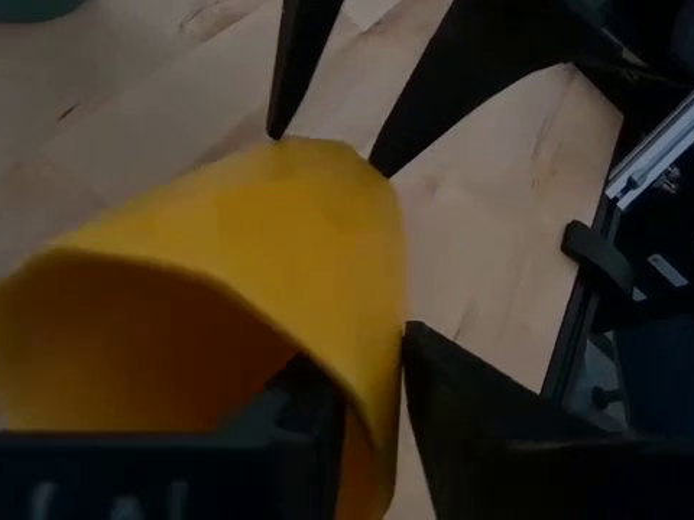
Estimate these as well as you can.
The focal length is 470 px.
If I drew a straight line from the surface at (101, 480) to the surface at (414, 334), how long would it be? Round it.
7 cm
How far from the camera would you say the surface at (414, 334) is? Round it.
10 cm
Let me know the depth of the surface at (688, 421). Round it.
81 cm
Camera-wise, the surface at (101, 480) or the surface at (440, 205), which is closer?
the surface at (101, 480)
Going by depth from the camera, is the surface at (268, 41) the nearer one relative to the surface at (566, 239)? Yes or no?
yes
How much distance separates the camera from the surface at (166, 132)? Round it.
20 cm
Roughly how far is the surface at (268, 41) from the surface at (440, 205) in the actual scene? Round it.
13 cm
How far is the surface at (166, 132) from the surface at (688, 421)? Round it.
96 cm
